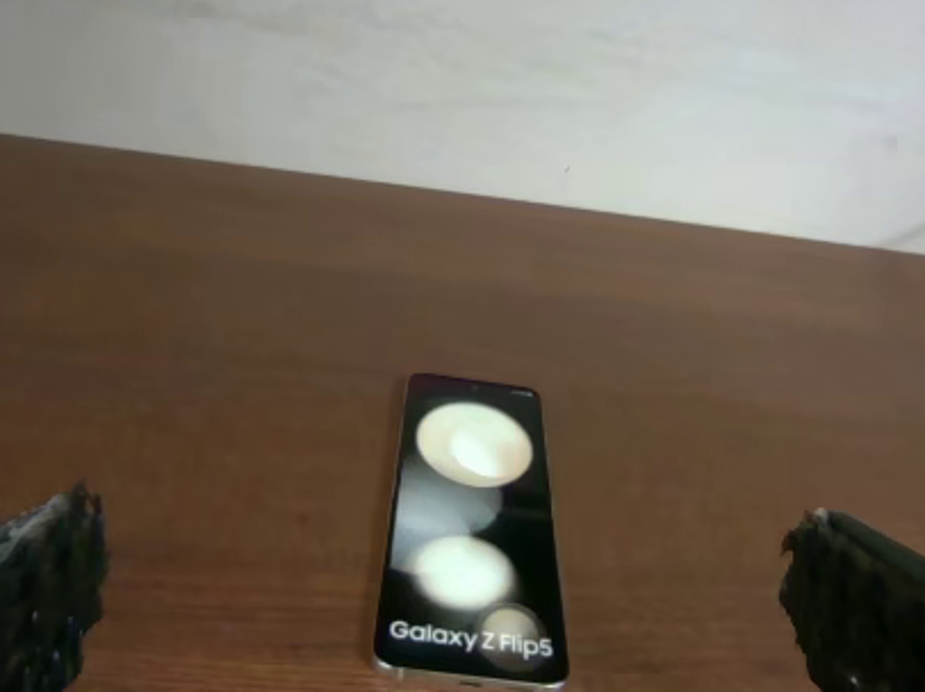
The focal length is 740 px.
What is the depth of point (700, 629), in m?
0.292
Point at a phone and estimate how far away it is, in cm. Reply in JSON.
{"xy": [468, 622], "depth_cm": 27.6}
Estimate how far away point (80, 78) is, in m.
0.568
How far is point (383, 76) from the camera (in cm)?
57.8
